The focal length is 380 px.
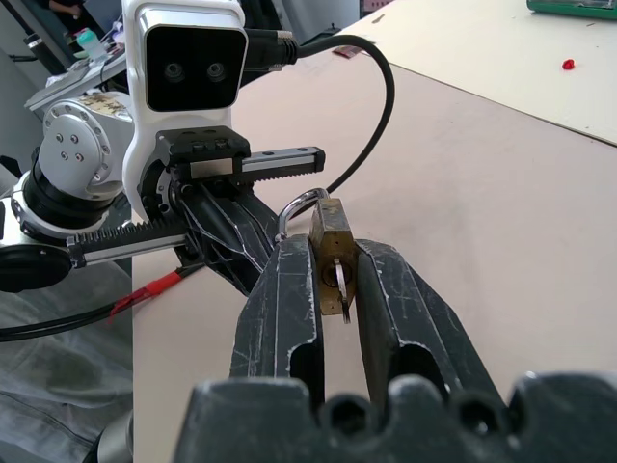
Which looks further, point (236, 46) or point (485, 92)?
point (485, 92)

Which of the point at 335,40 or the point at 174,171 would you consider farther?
the point at 335,40

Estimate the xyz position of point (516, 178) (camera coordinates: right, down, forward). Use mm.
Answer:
(152, -36, 272)

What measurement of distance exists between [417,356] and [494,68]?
422mm

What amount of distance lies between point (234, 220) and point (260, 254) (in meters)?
0.027

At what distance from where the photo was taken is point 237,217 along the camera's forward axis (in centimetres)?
15.3

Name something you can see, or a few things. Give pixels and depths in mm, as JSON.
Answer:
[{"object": "brass padlock", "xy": [335, 253], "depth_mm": 93}]

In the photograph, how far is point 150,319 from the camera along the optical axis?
0.307 m

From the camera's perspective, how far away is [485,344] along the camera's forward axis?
19.7 cm

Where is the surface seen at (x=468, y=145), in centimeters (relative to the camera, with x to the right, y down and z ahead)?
(13.8, -7.1, 32.0)

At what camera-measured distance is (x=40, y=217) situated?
263 mm

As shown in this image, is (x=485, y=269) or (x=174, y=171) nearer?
(x=174, y=171)

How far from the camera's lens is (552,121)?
0.303 metres

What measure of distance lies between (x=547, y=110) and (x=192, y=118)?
0.292 metres

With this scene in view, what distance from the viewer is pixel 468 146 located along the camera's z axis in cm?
31.9

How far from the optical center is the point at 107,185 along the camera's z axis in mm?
263

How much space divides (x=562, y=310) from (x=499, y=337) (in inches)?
1.37

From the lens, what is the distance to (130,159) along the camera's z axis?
6.89 inches
